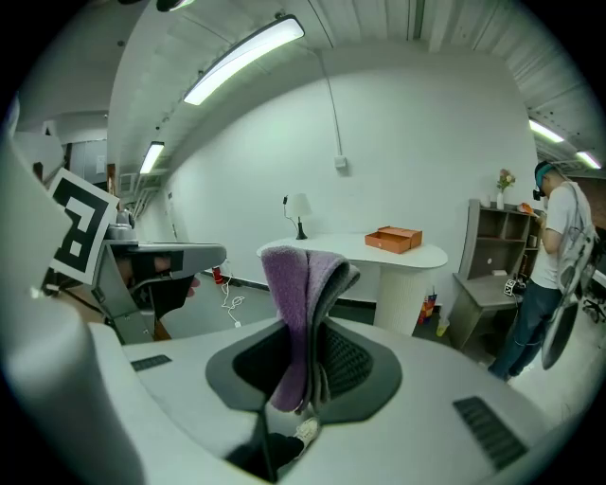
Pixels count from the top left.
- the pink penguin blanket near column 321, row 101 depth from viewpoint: not in this picture
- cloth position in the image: column 294, row 312
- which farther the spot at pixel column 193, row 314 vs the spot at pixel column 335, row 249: the spot at pixel column 193, row 314
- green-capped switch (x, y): no green-capped switch in view
